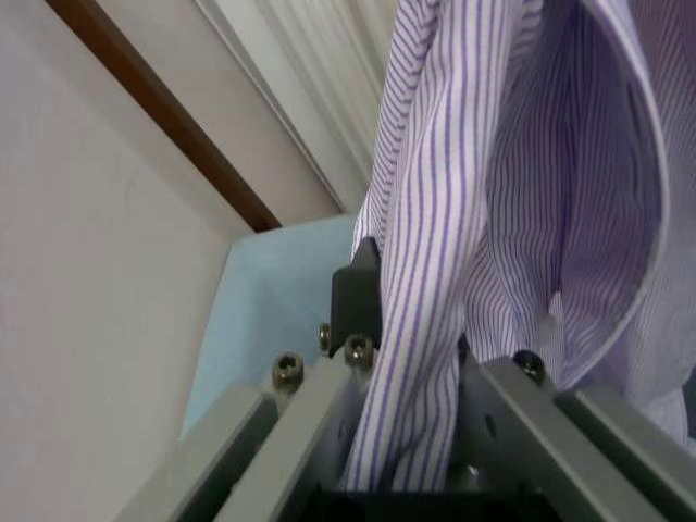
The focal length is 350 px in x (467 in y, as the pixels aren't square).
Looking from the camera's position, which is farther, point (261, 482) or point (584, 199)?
point (584, 199)

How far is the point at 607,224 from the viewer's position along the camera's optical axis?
0.134m

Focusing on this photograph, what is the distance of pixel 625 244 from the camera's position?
0.419 feet

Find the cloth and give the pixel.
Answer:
[522, 164]

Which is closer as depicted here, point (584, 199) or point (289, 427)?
point (289, 427)

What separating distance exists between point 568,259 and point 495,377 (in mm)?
94

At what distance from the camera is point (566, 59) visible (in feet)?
0.427

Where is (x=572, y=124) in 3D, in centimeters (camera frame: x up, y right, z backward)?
(4.1, 8.9, -13.7)

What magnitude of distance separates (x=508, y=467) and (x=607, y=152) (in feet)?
0.328

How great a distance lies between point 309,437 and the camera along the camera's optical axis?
0.234 ft

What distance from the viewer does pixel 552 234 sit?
0.154 meters

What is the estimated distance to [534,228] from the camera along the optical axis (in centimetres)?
15.5

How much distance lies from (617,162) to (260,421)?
135 mm

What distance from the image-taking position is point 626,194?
123mm

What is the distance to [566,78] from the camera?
0.436 feet

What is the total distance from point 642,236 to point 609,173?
0.020m

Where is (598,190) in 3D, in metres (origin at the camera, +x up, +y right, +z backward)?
(0.021, 0.098, -0.135)
